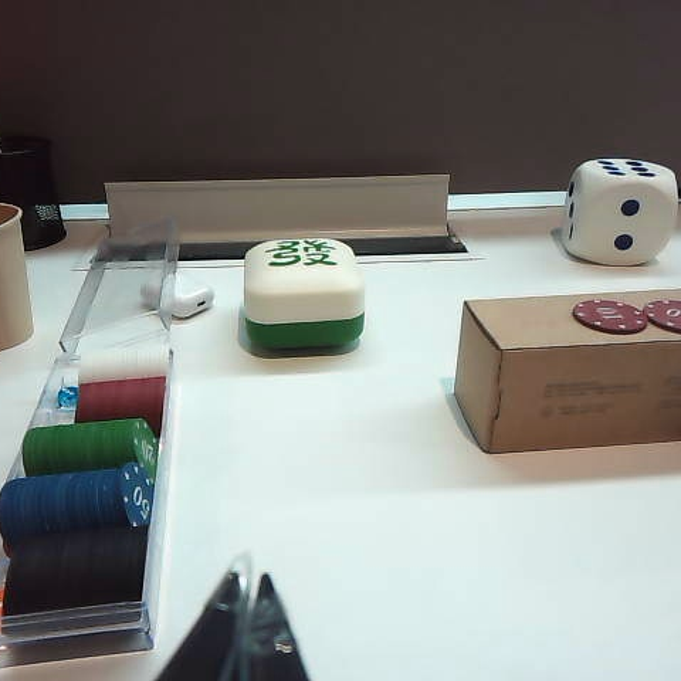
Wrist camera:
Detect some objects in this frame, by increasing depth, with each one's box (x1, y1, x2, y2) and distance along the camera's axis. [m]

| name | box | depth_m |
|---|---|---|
| poker chip | [572, 299, 647, 333] | 0.364 |
| white earbud | [140, 272, 214, 319] | 0.523 |
| large white die | [562, 159, 678, 265] | 0.581 |

